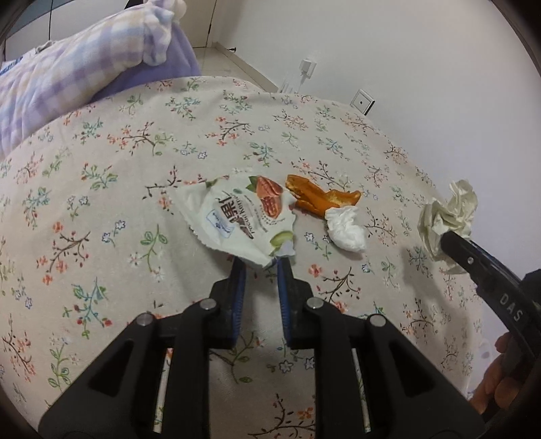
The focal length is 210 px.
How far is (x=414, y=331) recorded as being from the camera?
0.136m

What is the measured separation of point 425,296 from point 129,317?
0.279 m

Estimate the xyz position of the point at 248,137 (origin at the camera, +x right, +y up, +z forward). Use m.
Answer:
(-0.016, 0.085, 0.226)

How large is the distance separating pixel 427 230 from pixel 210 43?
2841mm

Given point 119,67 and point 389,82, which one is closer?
point 119,67

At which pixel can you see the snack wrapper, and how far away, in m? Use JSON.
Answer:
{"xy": [243, 220], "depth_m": 0.129}

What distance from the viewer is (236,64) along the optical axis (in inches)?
59.87

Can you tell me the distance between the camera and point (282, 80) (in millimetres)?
1037

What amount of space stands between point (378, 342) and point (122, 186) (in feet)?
0.651

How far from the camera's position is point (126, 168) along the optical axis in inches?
6.28

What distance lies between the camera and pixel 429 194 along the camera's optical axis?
0.296 m

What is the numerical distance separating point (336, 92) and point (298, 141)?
2.255ft

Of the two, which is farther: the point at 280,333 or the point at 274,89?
the point at 274,89

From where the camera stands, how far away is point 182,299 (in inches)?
4.54

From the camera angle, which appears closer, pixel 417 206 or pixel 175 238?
pixel 175 238

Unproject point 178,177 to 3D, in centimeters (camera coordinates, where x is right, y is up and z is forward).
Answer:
(-7.3, 3.1, 17.0)

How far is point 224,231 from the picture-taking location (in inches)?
4.69

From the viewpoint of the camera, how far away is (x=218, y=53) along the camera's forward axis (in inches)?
69.27
